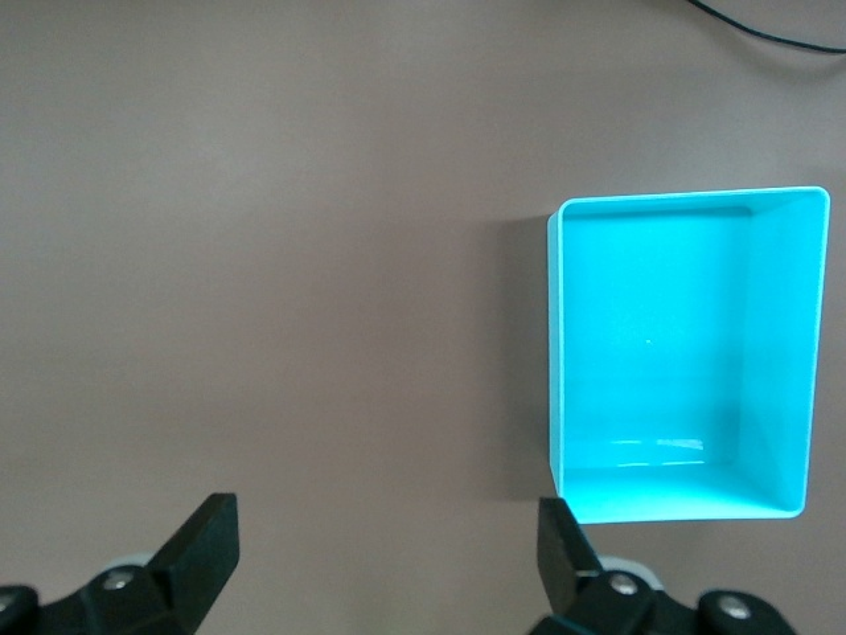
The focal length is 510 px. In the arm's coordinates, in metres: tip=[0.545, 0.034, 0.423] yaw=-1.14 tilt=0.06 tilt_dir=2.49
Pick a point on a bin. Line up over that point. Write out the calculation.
Bin: pixel (555, 344)
Going straight down, the gripper lands at: (432, 318)
Error right in the image ≈ 0.131 m
Error up in the image ≈ -0.023 m
Image right, in the arm's axes = (cos(yaw), sin(yaw)) = (cos(-1.14), sin(-1.14)) = (0.418, -0.909)
Image up, in the arm's axes = (-sin(yaw), cos(yaw)) = (0.909, 0.418)
Move = error right × image right + error up × image up = 0.131 × (0.418, -0.909) + (-0.023) × (0.909, 0.418) = (0.034, -0.129) m
New position = tip + move = (0.545, 0.034) + (0.034, -0.129) = (0.579, -0.095) m
Distance to move = √(0.034² + (-0.129)²) = 0.133 m
Already lined up (within 0.02 m)? 0.133 ≥ 0.02, so no
